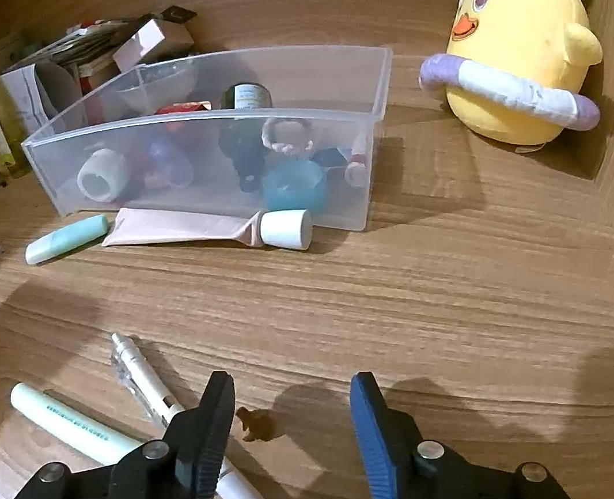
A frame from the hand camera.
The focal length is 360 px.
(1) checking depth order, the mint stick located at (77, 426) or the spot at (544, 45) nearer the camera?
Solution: the mint stick located at (77, 426)
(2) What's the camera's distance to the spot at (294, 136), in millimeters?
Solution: 166 millimeters
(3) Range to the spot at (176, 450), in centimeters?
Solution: 6.7 centimeters
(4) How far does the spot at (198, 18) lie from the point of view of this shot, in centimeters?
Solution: 36.2 centimeters
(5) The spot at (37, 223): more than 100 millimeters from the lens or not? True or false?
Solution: true
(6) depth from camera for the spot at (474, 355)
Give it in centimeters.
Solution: 14.1 centimeters
